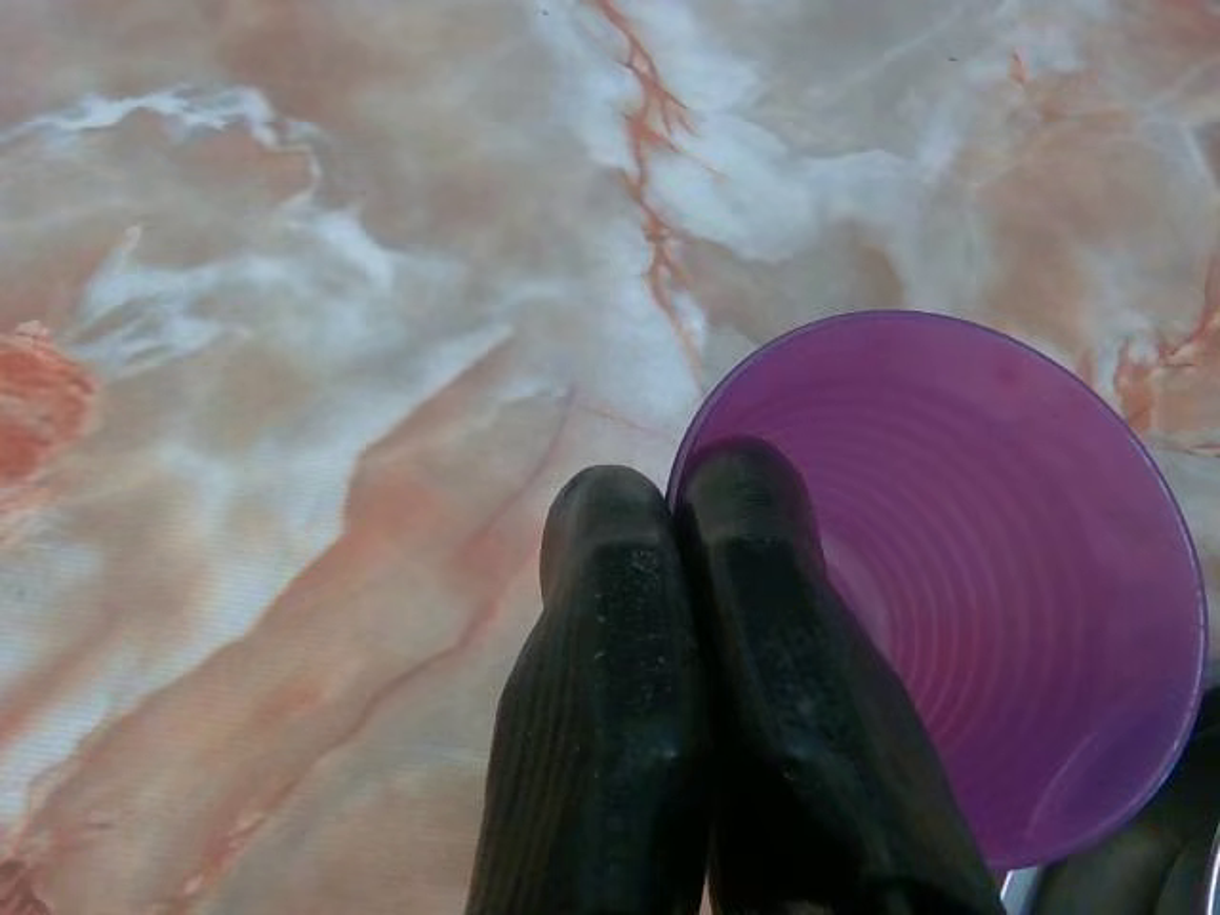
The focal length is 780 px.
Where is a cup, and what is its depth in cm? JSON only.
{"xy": [992, 574], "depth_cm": 13.7}
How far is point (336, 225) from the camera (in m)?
0.222
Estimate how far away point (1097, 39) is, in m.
0.307
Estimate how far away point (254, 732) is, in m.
0.165
